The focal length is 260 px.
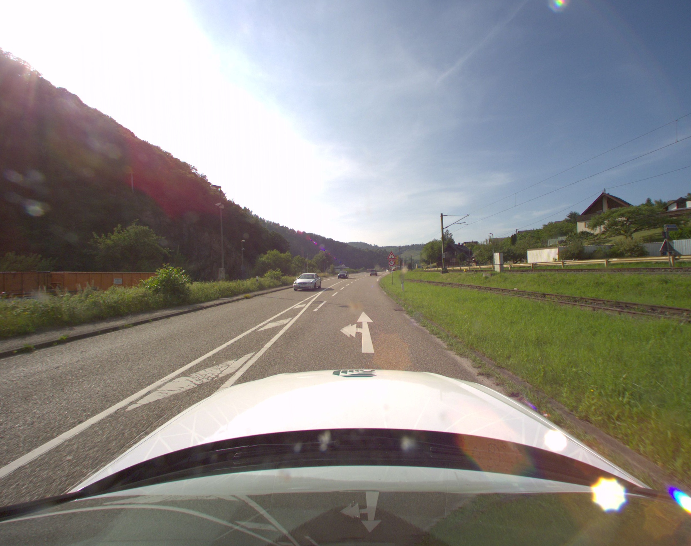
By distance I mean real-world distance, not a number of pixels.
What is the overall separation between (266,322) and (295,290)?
11.9m

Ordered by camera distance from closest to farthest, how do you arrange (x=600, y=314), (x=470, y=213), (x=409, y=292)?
(x=600, y=314)
(x=409, y=292)
(x=470, y=213)

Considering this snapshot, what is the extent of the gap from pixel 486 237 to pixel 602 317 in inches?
2218

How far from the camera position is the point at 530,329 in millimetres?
4742

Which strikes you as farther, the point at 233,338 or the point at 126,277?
the point at 126,277

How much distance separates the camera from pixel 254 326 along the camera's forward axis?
22.5 feet

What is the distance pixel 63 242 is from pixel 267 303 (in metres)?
83.7

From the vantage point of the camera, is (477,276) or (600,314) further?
(477,276)

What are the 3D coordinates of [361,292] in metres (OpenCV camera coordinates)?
(0.76, 1.39, 17.74)

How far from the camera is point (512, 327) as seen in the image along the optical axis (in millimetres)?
5209

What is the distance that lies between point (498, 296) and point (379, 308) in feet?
15.4

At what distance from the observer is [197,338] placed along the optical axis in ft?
18.8

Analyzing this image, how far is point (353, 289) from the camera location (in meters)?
20.0

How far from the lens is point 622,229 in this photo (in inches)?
1615

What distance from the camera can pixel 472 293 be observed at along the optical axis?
1197 centimetres

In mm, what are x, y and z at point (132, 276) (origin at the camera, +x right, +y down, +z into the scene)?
(-18232, 421, 21670)

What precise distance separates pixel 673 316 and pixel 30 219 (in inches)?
4232

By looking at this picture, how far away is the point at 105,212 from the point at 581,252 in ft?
377

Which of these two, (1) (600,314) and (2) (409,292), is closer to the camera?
(1) (600,314)

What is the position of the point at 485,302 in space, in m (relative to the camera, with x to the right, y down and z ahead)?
(4.97, 1.11, 9.53)

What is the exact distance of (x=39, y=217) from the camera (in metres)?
67.3

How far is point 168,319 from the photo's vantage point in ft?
25.9

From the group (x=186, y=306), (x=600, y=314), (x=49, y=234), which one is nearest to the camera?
(x=600, y=314)
